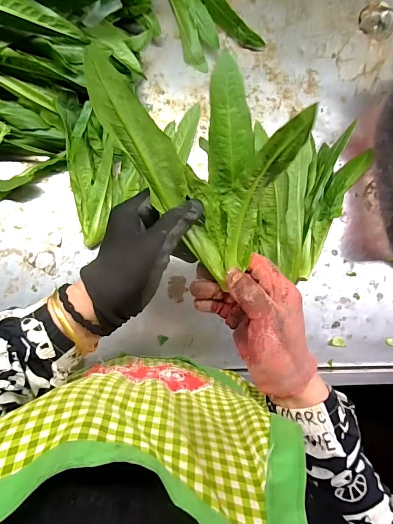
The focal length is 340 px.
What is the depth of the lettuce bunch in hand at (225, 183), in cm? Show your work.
Edge pixels: (87, 48), (289, 164)
True span ≈ 19.4 cm
Span in the image = √((289 − 87)² + (164 − 48)²) = 233 px
Distance from the camera = focal length × true span / span in the image = 340 × 19.4 / 233 = 28.3 cm
